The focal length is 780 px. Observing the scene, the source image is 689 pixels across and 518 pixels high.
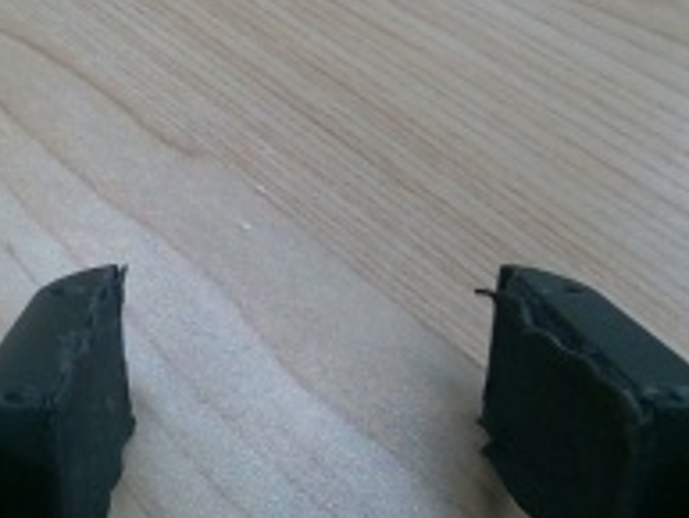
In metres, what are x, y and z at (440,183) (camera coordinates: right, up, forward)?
(0.016, 0.013, 0.134)

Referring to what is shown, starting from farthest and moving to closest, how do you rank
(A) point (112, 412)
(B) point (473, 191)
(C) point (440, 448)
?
(B) point (473, 191) > (C) point (440, 448) > (A) point (112, 412)

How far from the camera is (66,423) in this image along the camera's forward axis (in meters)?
0.066

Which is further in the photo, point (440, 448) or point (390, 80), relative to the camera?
point (390, 80)

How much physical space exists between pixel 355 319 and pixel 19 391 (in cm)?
6.2

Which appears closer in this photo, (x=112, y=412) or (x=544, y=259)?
(x=112, y=412)

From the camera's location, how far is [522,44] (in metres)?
0.155

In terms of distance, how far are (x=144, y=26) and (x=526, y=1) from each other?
0.250 ft

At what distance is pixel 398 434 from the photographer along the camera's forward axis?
0.358ft

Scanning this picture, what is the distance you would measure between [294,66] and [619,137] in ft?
0.194

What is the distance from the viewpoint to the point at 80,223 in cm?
12.2

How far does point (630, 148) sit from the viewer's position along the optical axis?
14.3 cm

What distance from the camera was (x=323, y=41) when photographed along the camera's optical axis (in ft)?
0.494

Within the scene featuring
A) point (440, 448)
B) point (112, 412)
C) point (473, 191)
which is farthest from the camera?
point (473, 191)

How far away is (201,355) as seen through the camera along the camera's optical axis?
112 mm

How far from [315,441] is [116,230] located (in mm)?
47

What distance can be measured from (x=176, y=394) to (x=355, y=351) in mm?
27

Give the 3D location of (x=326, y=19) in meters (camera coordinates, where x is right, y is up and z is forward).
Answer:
(-0.004, 0.047, 0.154)

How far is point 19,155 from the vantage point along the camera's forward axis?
0.422 feet

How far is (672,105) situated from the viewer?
0.150m

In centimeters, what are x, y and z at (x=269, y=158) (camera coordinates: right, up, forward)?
(-1.3, 1.7, 13.3)

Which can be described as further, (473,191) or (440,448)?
(473,191)
